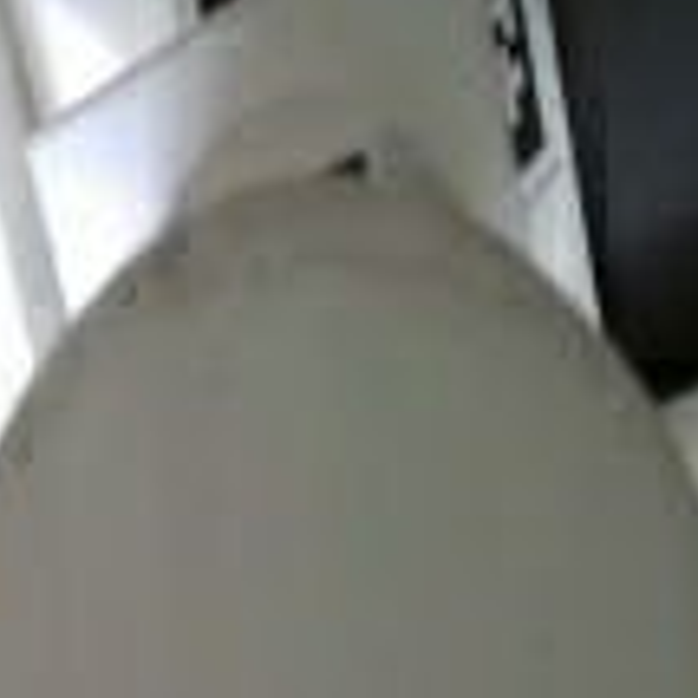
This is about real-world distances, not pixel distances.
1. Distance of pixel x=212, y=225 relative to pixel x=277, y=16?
6 centimeters.
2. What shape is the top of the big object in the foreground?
Rounded, like a dome
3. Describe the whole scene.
A smooth, dull grey object with a curved outline fills most of the view. Behind it are pale, flat-looking surfaces, with bright white patches on the left and a dark area at the upper right. The image is blurry, so fine details can't be made out.
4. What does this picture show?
It is a blurry close-up of a smooth, greyish rounded object with pale surfaces and a dark area behind it.
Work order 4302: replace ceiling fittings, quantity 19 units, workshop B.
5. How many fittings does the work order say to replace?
The work order says to replace 19 units.
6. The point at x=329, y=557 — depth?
6 centimeters.
